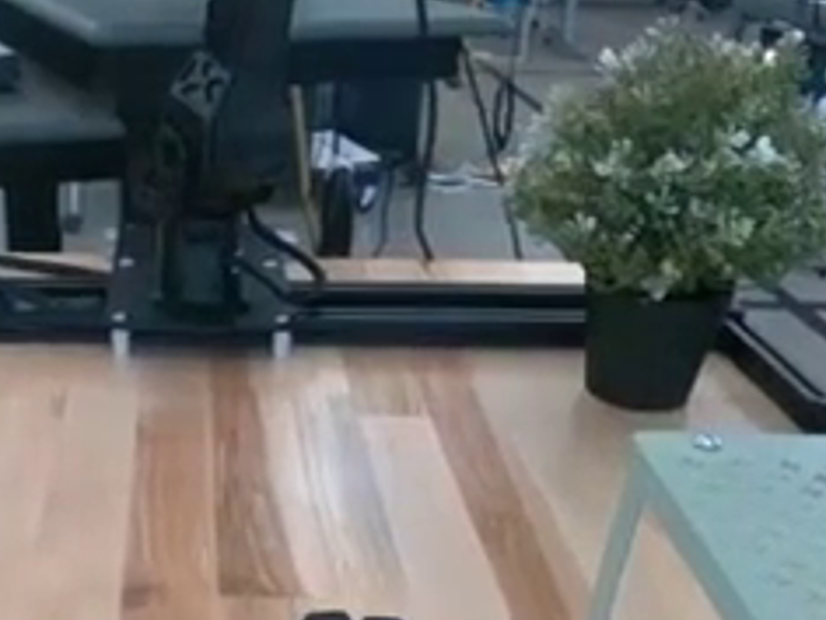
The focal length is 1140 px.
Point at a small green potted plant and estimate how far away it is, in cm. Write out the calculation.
Pixel: (673, 183)
Edge pixels: (569, 90), (752, 283)
Apparent size = sqrt((752 - 569)^2 + (283 - 90)^2) = 266 px
Real size: about 14.4 cm
Depth = focal length * real size / apparent size = 1140 * 14.4 / 266 = 61.7 cm
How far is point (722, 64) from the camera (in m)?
0.586
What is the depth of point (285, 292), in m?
0.769
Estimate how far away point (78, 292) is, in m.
0.776
